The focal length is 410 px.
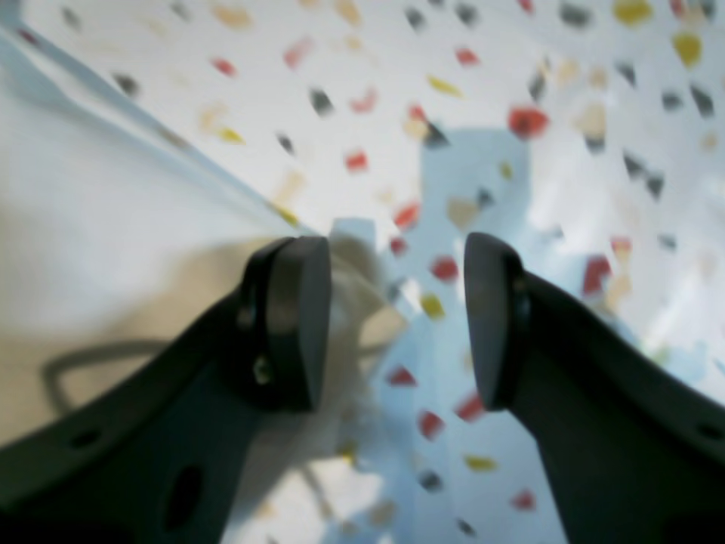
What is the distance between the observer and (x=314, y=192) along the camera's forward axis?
155 millimetres

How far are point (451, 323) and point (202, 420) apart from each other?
9.4 cm

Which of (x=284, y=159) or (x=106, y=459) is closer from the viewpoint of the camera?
(x=106, y=459)

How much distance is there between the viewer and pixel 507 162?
0.491 ft

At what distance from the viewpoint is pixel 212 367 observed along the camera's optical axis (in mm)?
75

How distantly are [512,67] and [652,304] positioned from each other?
0.101 m

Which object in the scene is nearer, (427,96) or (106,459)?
(106,459)

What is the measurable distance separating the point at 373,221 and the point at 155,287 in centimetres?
8.4

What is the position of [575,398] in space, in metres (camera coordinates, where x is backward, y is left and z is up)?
(-0.067, -0.036, -0.021)

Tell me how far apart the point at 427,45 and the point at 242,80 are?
0.235 ft

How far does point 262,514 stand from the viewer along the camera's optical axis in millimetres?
145

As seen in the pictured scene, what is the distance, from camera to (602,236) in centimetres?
14.3

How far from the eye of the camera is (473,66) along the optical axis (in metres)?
0.155

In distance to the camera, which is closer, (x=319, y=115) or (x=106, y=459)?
(x=106, y=459)

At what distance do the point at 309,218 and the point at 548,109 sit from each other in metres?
0.098

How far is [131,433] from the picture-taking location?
0.057m

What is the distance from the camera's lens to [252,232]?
0.514 ft

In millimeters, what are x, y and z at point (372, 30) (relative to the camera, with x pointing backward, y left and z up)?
(-161, -4, 94)

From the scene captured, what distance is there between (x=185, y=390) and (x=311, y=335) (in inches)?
1.26

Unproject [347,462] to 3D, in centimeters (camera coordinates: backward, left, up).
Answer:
(-14.4, 0.5, -6.6)

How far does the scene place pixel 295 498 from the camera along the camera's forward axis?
0.144 metres
